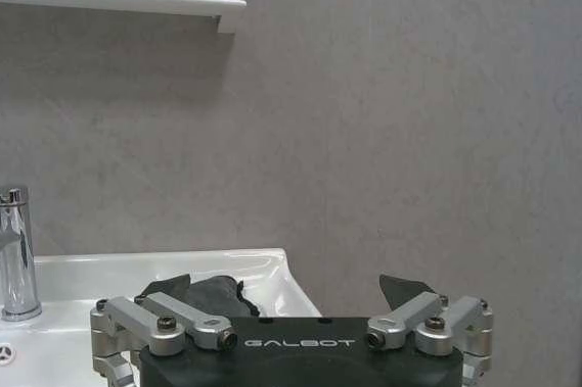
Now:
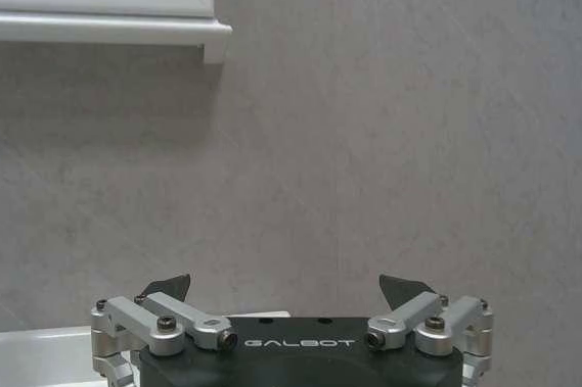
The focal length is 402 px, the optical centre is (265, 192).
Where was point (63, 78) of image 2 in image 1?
[97, 40]
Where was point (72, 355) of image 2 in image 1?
[102, 277]
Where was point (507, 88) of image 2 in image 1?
[479, 65]
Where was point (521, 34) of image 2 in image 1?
[494, 17]
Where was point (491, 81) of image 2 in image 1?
[465, 58]
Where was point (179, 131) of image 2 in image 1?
[195, 90]
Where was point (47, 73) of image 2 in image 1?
[83, 35]
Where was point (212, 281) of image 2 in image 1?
[220, 220]
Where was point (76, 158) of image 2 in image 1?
[107, 111]
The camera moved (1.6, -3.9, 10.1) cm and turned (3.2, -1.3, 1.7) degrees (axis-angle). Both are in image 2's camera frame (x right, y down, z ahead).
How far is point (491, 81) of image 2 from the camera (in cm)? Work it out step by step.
In image 1: (465, 58)
Lens distortion: small
With the camera's turn undone = (465, 58) rotated by (-3.2, 1.3, -1.7) degrees = (469, 75)
Parallax in x = 469 - 491 = -22 px
Pixels from centre = 469 - 265 = 204 px
Depth = (focal length × move right - pixels from centre × move ahead) / parallax = (402 × 1.6 - 204 × 10.1) / (-22) = (643.2 - 2060.4) / (-22) = -1417.2 / (-22) = 64.4 cm
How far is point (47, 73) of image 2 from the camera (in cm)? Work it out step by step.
In image 1: (83, 35)
Lens distortion: small
With the camera's turn undone = (83, 35) rotated by (-3.2, 1.3, -1.7) degrees = (93, 67)
Parallax in x = 93 - 47 = 46 px
Pixels from centre = 93 - 265 = -172 px
Depth = (focal length × move right - pixels from centre × move ahead) / parallax = (402 × 1.6 - (-172) × 10.1) / 46 = (643.2 - (-1737.2)) / 46 = 2380.4 / 46 = 51.7 cm
